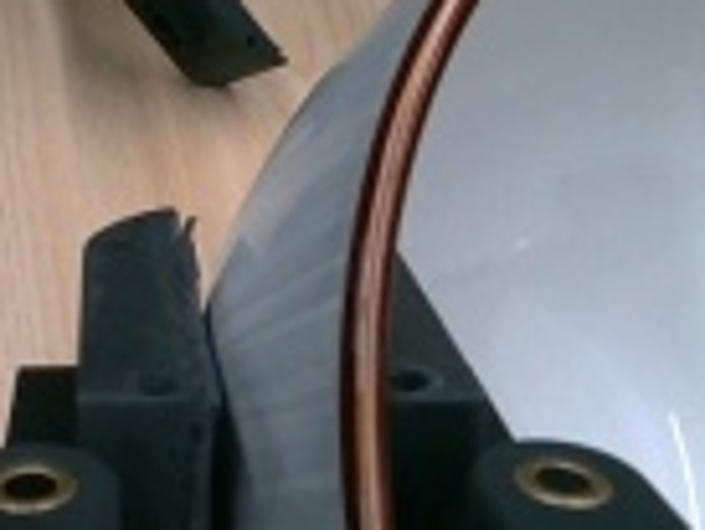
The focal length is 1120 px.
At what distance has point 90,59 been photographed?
277mm

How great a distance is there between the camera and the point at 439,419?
7.3 centimetres

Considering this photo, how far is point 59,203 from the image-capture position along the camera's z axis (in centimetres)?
25.1

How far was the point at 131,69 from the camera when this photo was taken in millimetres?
277

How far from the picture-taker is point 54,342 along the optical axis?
0.23 meters

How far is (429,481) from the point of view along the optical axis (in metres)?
0.07
